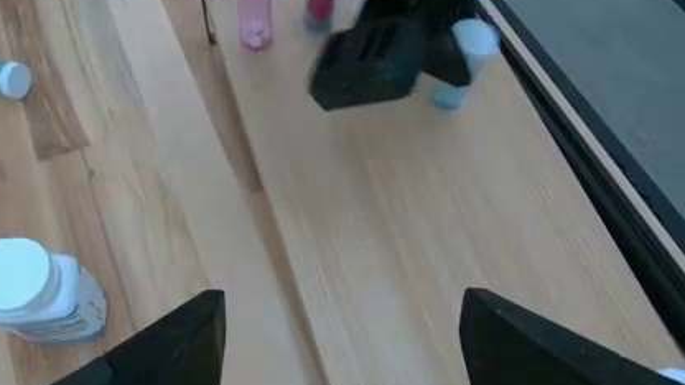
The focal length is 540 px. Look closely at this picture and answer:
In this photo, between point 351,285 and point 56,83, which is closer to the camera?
point 351,285

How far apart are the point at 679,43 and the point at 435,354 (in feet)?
5.673

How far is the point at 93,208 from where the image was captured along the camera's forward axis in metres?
0.368

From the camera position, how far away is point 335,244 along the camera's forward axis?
1.065 ft

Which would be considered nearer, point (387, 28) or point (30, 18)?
point (387, 28)

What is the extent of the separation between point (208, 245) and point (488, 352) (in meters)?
0.295

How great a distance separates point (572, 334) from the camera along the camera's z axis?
0.280 ft

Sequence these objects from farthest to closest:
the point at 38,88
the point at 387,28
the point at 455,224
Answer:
the point at 38,88, the point at 455,224, the point at 387,28

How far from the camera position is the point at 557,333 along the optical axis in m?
0.085

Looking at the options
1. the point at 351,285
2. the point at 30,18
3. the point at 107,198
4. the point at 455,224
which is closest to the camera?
the point at 351,285

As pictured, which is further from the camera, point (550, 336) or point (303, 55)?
point (303, 55)

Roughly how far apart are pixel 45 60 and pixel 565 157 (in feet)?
1.356

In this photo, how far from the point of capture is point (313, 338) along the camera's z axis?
29.8cm

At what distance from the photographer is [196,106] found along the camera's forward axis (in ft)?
1.367

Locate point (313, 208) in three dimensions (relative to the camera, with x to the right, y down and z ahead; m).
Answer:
(-0.018, 0.010, 0.335)

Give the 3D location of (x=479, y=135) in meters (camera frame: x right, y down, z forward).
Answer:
(0.092, -0.038, 0.371)

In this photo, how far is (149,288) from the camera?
344mm

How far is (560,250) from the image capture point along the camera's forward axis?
0.336 meters

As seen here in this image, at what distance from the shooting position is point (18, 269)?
0.259 metres

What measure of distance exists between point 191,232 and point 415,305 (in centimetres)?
16.2

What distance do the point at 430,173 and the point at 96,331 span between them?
23.5 cm

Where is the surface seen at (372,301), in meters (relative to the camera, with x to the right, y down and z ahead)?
(0.017, 0.064, 0.310)

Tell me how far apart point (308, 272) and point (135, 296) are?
12.1 cm
